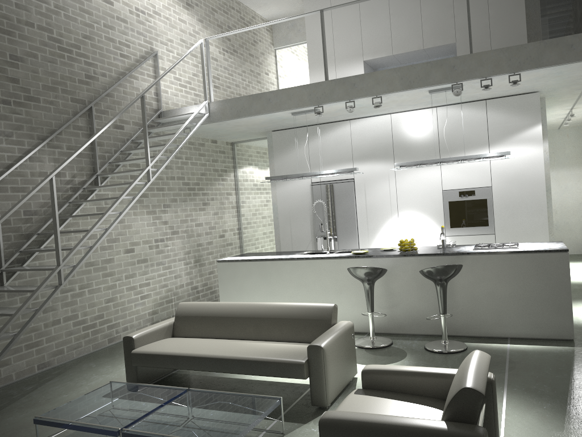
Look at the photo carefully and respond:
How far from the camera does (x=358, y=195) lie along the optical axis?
821 cm

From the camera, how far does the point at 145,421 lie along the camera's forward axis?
137 inches

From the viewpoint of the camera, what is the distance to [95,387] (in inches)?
199

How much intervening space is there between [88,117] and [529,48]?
547 cm

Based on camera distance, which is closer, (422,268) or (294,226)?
(422,268)

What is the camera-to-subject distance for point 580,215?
39.0ft

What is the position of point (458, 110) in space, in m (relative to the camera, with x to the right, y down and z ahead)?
(2.49, -1.60, 7.51)

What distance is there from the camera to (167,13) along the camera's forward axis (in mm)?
8261

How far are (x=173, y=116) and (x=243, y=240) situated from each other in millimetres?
3201

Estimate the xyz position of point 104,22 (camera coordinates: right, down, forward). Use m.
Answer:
(-2.58, -2.70, 6.96)

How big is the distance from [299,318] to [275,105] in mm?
3433

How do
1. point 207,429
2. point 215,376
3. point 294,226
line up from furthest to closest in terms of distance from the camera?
point 294,226, point 215,376, point 207,429

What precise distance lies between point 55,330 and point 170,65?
4.54m

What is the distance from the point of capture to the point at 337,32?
10.4 metres

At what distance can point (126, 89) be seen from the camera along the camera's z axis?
7279 millimetres

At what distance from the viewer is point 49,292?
589 centimetres

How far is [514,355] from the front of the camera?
505cm

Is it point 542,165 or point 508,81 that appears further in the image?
point 542,165

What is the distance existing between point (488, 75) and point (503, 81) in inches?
17.6

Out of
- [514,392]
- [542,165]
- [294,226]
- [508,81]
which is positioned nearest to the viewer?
[514,392]

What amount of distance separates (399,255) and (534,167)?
2649 millimetres

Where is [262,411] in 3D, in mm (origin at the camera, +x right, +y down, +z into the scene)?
(-195, 1333, 3493)

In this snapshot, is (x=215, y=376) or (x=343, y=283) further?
(x=343, y=283)
